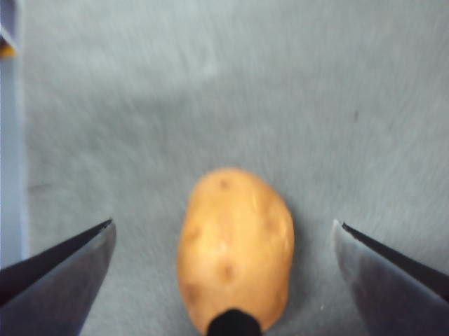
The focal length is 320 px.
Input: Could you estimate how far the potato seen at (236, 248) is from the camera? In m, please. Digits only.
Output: 0.151
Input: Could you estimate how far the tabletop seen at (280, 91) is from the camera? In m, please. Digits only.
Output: 0.260
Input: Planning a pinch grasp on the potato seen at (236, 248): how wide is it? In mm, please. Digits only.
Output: 61
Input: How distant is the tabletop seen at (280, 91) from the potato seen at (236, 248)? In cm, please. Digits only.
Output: 15.4
